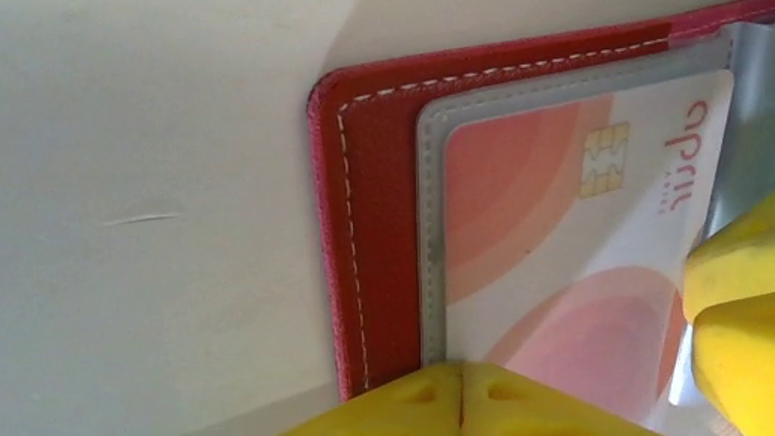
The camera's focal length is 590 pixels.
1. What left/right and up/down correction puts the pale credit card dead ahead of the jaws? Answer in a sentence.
To line the gripper up with the pale credit card, it should move 0.018 m right and 0.029 m up.
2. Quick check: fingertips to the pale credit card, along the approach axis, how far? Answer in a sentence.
The approach-axis offset between the TCP and the pale credit card is 0.011 m.
